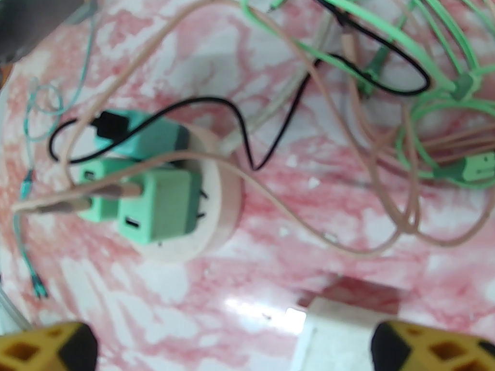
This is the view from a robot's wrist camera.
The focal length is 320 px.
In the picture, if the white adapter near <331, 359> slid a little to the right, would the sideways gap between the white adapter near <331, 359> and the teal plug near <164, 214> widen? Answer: yes
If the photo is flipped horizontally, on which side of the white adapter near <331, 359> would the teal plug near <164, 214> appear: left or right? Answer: right
